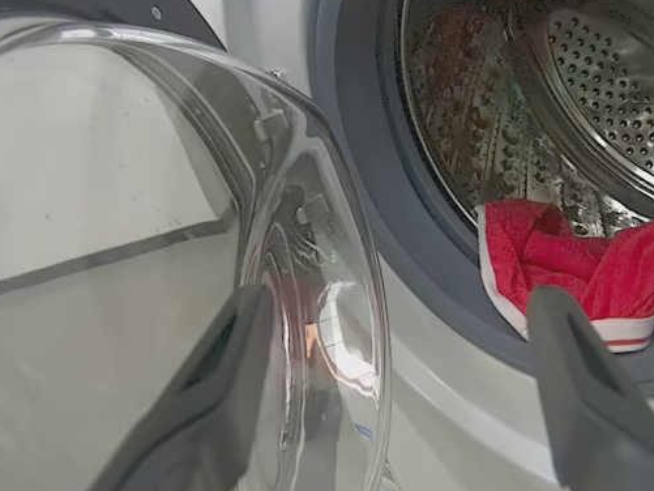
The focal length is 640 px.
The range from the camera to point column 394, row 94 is 0.454 metres.
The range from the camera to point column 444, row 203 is 0.481 metres.
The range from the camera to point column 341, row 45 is 0.400 metres.
